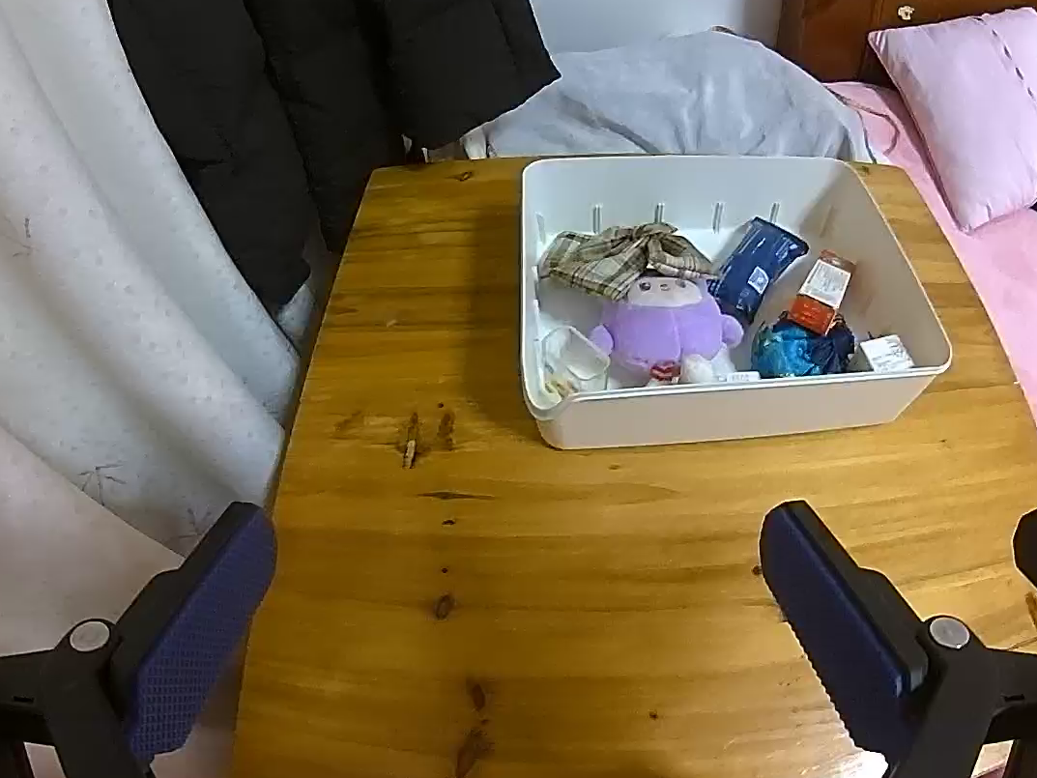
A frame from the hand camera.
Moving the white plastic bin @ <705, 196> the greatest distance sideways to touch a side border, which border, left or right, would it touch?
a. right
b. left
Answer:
b
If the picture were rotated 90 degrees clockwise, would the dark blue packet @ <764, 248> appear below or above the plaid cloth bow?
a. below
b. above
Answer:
a
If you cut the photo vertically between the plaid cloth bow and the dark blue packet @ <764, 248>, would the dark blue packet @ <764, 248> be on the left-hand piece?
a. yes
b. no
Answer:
b
